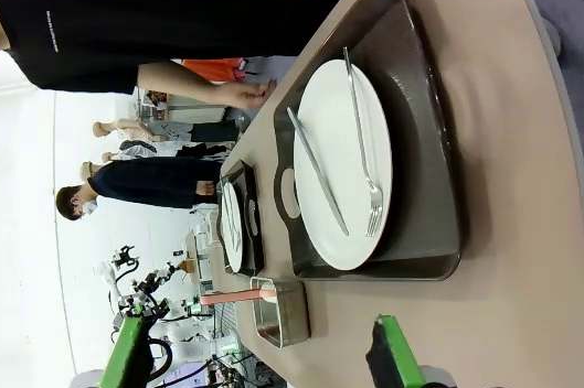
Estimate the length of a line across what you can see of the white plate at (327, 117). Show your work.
Actual size ≈ 25.5 cm
Opposite edges: (342, 61), (342, 269)
Apparent size = 269 − 61 = 208 px
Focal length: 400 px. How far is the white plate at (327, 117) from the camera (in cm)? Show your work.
Distance = focal length × actual size / apparent size = 400 × 25.5 / 208 = 49.0 cm
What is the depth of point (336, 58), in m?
0.475
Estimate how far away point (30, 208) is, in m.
3.985
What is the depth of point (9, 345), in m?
3.851
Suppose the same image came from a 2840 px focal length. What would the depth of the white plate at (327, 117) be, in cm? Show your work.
Distance = focal length × actual size / apparent size = 2840 × 25.5 / 208 = 348.2 cm
